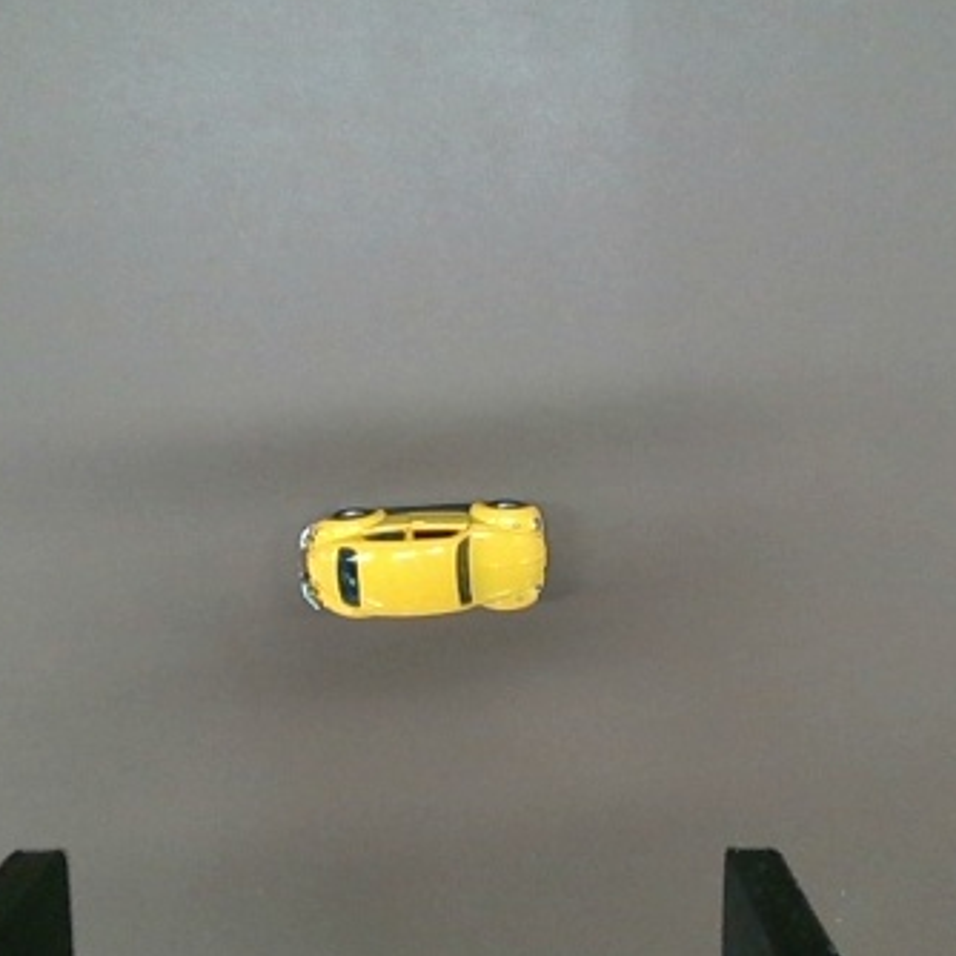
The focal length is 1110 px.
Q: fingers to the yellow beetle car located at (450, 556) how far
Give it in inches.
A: Roughly 12.2 inches.
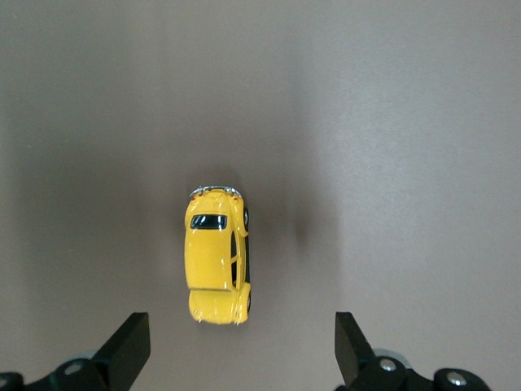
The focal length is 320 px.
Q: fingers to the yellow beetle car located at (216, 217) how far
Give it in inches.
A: Roughly 3.2 inches.
